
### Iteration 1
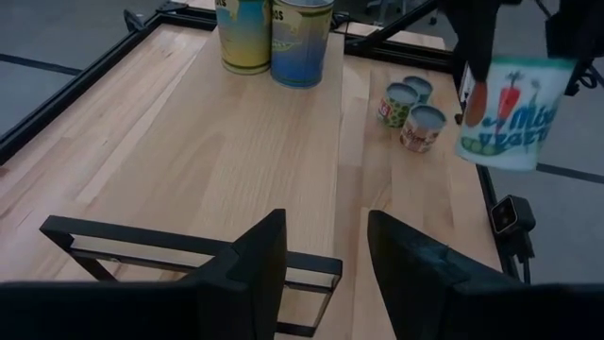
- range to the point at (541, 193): 161.7 centimetres.
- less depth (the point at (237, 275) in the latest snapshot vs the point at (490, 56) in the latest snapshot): The point at (237, 275) in the latest snapshot.

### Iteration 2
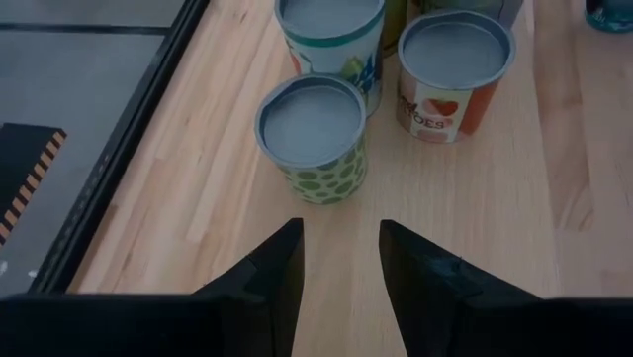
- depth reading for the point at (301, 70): 19.8 centimetres.
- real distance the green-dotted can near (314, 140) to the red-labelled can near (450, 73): 8.8 centimetres.
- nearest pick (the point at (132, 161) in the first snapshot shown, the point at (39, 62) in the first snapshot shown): The point at (132, 161) in the first snapshot shown.
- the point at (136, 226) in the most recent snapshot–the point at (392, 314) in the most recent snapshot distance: 36.0 centimetres.
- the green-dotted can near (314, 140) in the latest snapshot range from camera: 18.2 centimetres.
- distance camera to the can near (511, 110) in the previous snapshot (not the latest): 23.3 centimetres.
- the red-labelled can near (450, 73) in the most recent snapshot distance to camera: 18.4 centimetres.
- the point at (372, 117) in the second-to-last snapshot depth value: 59.1 centimetres.
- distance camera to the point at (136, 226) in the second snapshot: 41.2 centimetres.
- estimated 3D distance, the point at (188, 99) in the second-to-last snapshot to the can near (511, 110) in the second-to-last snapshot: 31.4 centimetres.
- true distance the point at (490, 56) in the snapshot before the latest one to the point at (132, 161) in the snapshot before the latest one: 32.1 centimetres.
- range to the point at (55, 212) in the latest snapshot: 154.7 centimetres.
